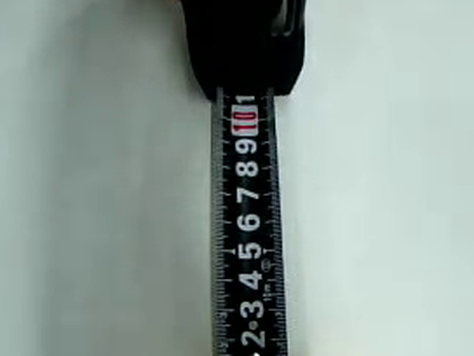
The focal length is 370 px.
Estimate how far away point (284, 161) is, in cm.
14.8
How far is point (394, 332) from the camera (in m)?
0.13
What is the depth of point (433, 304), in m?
0.13
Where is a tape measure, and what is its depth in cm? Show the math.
Location: (248, 267)
Edges: (213, 248), (281, 245)
Span in the image = sqrt((281 - 213)^2 + (248 - 245)^2) = 68 px
Physical span: about 2.3 cm
Distance = focal length * physical span / span in the image = 370 * 2.3 / 68 = 12.5 cm
